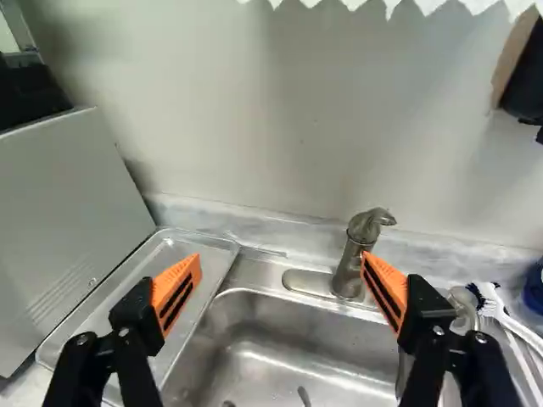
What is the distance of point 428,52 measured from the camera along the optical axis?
254 millimetres

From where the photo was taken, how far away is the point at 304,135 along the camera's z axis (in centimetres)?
35.8

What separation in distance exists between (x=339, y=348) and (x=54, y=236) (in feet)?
1.85

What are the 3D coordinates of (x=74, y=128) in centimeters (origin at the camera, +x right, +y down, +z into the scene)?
(-33.1, -13.5, 31.8)

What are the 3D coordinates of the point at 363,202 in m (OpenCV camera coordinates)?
(0.170, -0.020, 0.409)

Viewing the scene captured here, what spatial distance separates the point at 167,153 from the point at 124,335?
0.44m

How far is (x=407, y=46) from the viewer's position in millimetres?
256

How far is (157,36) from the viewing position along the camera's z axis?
31.8cm

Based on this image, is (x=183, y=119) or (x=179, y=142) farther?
(x=179, y=142)

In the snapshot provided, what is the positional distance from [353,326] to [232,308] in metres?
0.25

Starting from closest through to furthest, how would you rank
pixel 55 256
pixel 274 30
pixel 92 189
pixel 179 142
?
pixel 274 30 < pixel 55 256 < pixel 92 189 < pixel 179 142

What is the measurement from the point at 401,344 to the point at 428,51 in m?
0.34

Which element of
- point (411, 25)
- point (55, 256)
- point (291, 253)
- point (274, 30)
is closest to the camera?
point (411, 25)

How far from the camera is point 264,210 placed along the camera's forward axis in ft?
1.58

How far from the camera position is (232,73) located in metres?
0.33

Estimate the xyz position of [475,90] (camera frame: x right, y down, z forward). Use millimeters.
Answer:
(265, -164, 264)

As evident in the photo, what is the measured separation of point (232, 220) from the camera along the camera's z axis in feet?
1.63

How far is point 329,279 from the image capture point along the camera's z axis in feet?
1.40

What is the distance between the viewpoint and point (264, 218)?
0.47m

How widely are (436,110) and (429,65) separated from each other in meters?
0.06

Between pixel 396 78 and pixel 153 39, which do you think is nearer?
pixel 396 78

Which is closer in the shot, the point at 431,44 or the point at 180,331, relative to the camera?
the point at 431,44

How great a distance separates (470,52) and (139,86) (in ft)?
1.72
